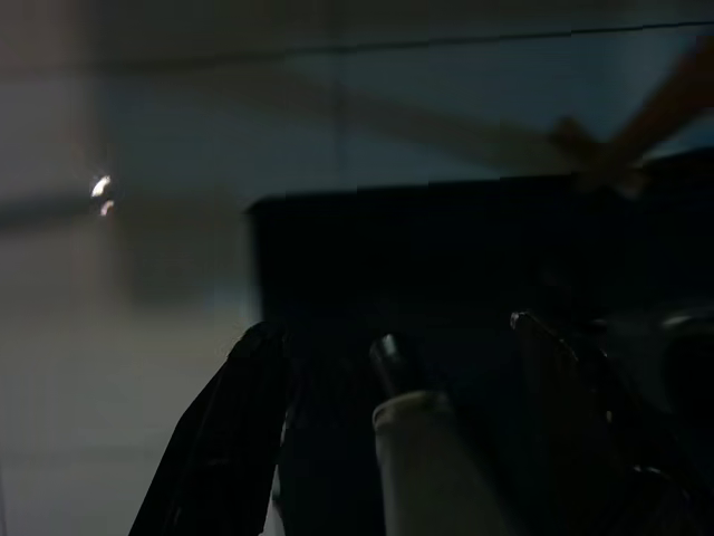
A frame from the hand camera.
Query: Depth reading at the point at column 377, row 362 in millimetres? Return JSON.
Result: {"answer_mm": 622}
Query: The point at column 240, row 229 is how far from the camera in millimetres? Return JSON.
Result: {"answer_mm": 625}
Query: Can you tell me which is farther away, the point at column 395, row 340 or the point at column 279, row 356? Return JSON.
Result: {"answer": "point at column 395, row 340"}
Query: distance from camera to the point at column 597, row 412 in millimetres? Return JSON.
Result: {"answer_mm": 75}
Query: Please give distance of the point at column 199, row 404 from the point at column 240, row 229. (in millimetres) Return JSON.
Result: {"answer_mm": 568}
